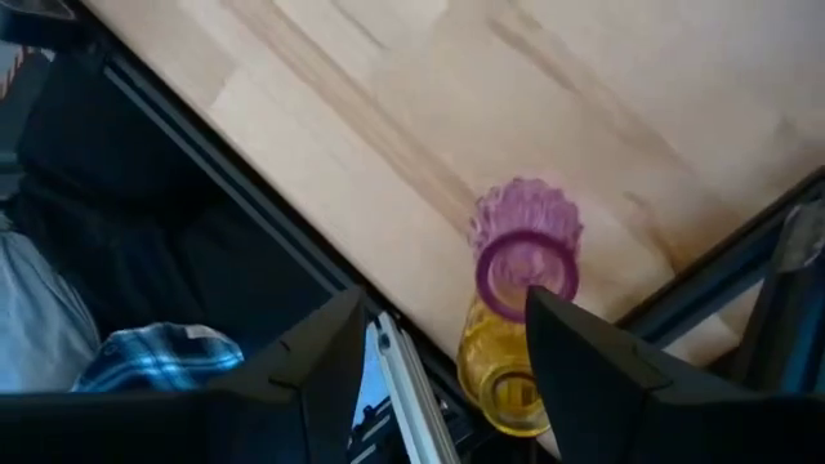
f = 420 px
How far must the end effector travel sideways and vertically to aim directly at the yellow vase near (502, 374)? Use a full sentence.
In the plane perpendicular to the gripper's axis, the tool must move to align with the yellow vase near (502, 374) by 3.0 centimetres to the right and 7.0 centimetres down.
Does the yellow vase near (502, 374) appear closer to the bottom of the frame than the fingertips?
Yes.
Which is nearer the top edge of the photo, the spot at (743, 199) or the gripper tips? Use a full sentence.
The spot at (743, 199) is closer to the top edge than the gripper tips.
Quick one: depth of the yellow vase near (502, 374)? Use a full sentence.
The yellow vase near (502, 374) is at a depth of 18.7 centimetres.
